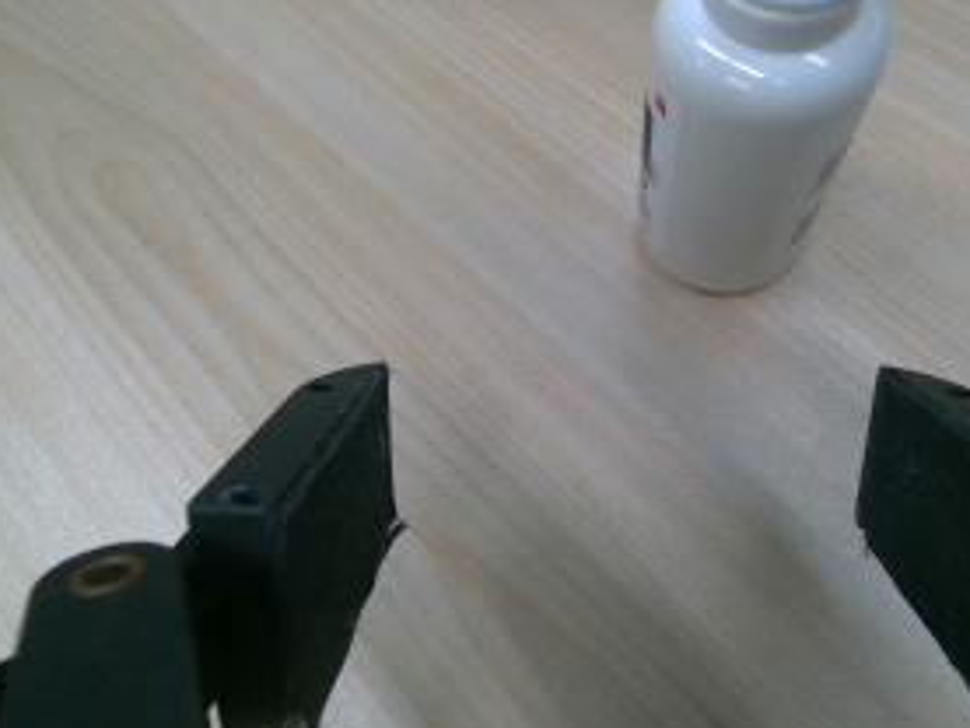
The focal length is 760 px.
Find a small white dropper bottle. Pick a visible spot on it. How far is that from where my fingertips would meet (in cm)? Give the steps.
Where the fingertips would meet: at (612, 401), depth ~ 11.2 cm
Small white dropper bottle: at (772, 12), depth ~ 8.7 cm
Ahead = object depth - fingertip depth = 8.7 - 11.2 = -2.5 cm
Right of the fingertips ~ 1.6 cm
Down from the fingertips ~ -4.6 cm
Total distance = sqrt(ahead**2 + right**2 + down**2) = sqrt((-2.5)**2 + 1.6**2 + (-4.6)**2) = 5.5 cm
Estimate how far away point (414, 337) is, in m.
0.14
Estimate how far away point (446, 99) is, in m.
0.16
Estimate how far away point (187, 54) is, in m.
0.17
